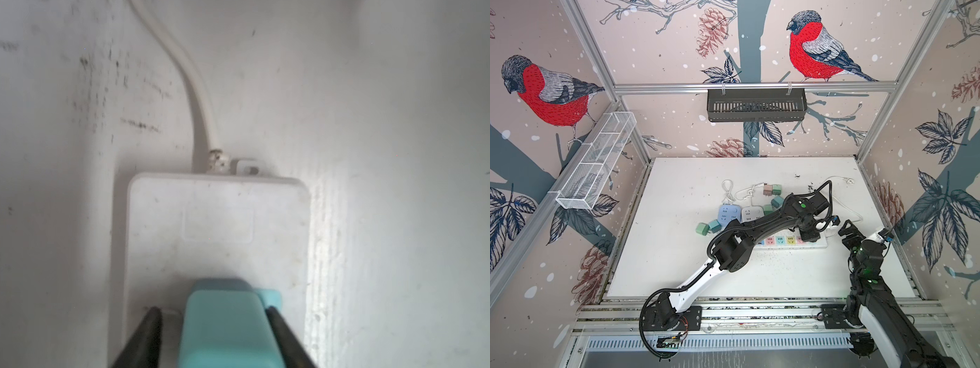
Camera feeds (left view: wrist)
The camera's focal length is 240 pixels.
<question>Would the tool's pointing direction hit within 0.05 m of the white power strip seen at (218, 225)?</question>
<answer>yes</answer>
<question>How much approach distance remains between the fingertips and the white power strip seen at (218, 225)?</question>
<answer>approx. 0.020 m</answer>
